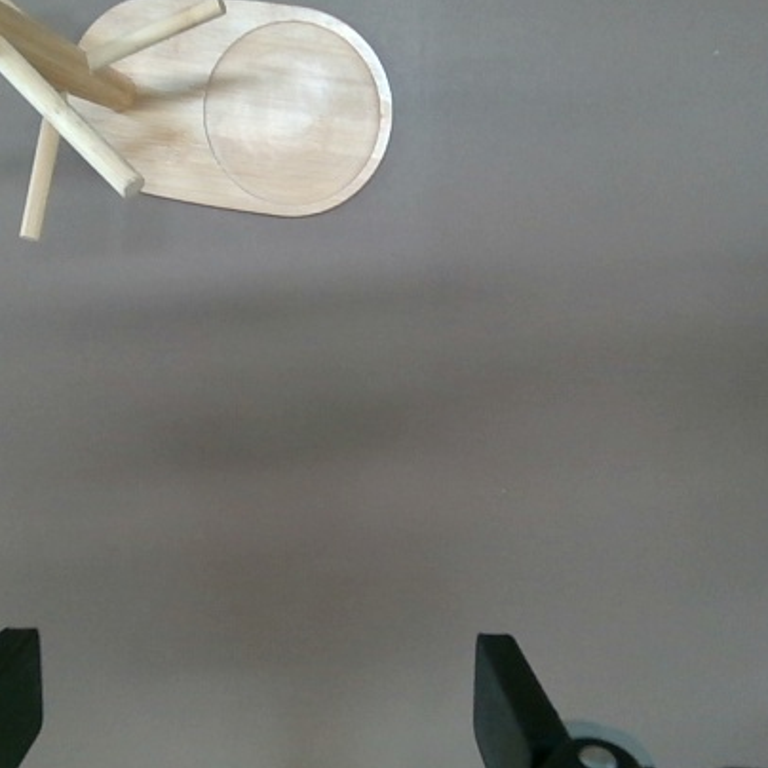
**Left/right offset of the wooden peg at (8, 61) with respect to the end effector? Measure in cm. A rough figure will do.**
Roughly 10 cm left for the wooden peg at (8, 61).

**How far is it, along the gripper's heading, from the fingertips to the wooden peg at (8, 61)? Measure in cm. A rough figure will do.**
11 cm ahead.

